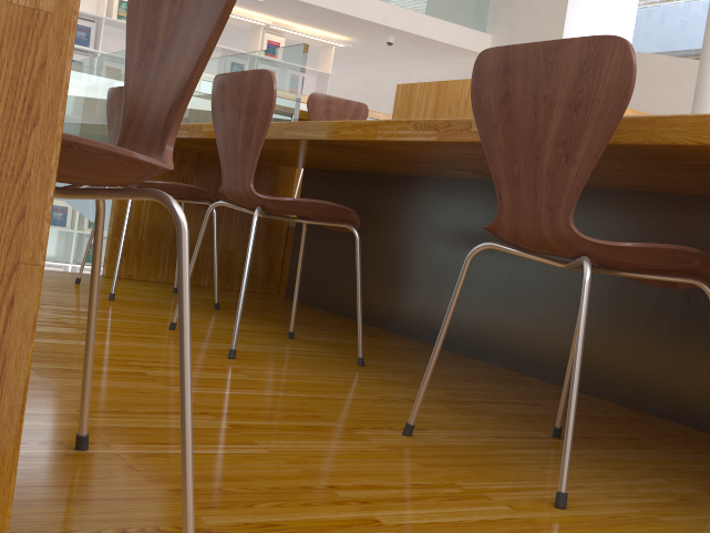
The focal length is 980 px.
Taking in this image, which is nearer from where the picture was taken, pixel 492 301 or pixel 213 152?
pixel 492 301

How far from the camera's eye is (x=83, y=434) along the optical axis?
4.45ft

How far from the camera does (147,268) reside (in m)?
4.03

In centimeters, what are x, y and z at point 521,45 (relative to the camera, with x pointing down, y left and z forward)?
(-36, -27, 158)

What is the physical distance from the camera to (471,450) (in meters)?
1.71

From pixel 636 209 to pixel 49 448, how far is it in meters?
1.69

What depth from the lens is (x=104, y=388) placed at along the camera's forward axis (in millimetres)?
1797

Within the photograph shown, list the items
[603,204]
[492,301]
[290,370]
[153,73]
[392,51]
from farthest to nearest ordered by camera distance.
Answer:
[392,51] → [492,301] → [603,204] → [290,370] → [153,73]

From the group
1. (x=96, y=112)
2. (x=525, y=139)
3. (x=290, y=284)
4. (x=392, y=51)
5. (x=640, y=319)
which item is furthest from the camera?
(x=392, y=51)

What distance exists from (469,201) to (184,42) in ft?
6.94

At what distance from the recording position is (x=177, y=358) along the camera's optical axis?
2.24 m

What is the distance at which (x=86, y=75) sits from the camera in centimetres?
387

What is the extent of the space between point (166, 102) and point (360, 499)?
0.58 meters

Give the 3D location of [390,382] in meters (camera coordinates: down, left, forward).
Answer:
(0.28, -0.08, 2.33)

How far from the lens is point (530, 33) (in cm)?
988

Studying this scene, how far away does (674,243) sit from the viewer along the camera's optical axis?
2405 millimetres

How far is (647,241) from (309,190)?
1894 millimetres

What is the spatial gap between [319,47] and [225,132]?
8852 millimetres

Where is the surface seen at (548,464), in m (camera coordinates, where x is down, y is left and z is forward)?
(0.34, -0.34, 1.68)

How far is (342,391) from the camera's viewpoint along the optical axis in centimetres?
211

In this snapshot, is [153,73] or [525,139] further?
[525,139]

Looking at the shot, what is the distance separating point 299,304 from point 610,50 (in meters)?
2.71

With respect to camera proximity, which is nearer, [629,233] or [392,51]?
[629,233]
